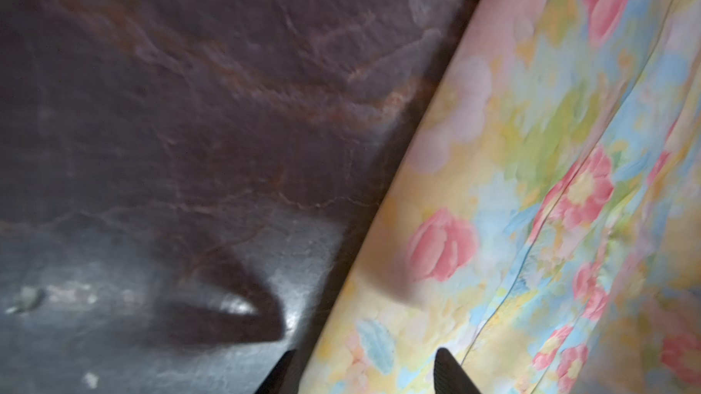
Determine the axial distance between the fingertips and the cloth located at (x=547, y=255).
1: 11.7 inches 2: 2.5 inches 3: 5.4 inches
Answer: 2: 2.5 inches
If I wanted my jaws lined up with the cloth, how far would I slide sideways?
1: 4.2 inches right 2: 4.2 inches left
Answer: 1: 4.2 inches right
